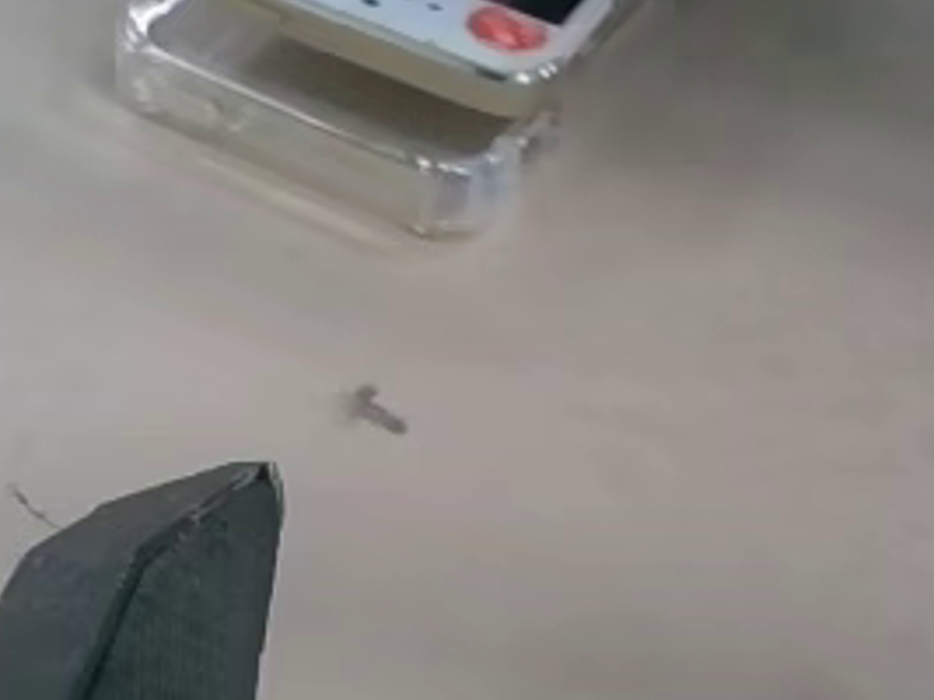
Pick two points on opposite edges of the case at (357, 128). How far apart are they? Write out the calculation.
Actual span ~ 5.5 cm
Edges: (119, 39), (515, 187)
Apparent span = sqrt((515 - 119)**2 + (187 - 39)**2) = 423 px
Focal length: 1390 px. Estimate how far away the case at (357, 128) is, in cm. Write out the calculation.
Distance from the camera = focal length * actual span / apparent span = 1390 * 5.5 / 423 = 18.1 cm
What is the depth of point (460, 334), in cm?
16.1
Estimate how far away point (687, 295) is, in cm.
17.4
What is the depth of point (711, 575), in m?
0.140
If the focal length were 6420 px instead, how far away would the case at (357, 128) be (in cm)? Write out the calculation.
Distance from the camera = focal length * actual span / apparent span = 6420 * 5.5 / 423 = 83.5 cm
